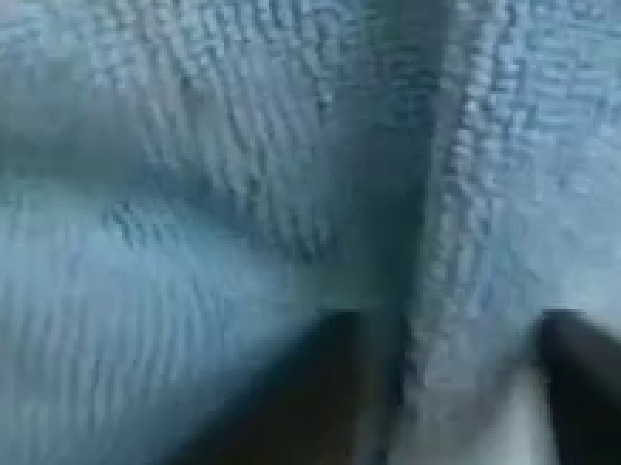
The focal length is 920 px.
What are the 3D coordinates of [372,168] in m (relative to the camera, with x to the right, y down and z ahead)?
(0.007, -0.007, 0.104)

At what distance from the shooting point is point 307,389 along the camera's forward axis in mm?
83

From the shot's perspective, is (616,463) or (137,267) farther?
(137,267)

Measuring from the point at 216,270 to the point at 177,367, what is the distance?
0.01 metres

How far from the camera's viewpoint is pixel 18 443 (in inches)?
4.19

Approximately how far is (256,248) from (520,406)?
3.7 cm

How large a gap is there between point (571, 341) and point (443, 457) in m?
0.02

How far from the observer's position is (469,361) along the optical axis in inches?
4.18

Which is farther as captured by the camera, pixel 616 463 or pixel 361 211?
pixel 361 211

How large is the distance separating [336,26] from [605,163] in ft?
0.12

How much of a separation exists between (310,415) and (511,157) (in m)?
0.04

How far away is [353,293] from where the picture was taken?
0.11 meters

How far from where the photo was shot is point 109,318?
0.10 m

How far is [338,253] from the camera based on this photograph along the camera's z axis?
0.11 metres

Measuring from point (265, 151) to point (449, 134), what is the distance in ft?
0.07

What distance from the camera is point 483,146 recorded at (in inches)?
3.86

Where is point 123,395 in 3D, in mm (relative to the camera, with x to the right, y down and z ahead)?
(-20, 18, 105)

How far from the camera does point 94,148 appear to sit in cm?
9.8

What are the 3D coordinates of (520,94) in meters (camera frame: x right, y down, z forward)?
(0.023, -0.015, 0.097)

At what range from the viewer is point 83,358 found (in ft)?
0.34
